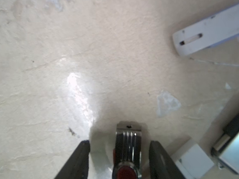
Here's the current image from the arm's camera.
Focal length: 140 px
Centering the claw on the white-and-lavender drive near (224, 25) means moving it 2.5 inches right and 2.9 inches up.
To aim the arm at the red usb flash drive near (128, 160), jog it 0.2 inches right and 0.1 inches down.
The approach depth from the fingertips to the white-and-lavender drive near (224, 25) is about 1.1 inches.
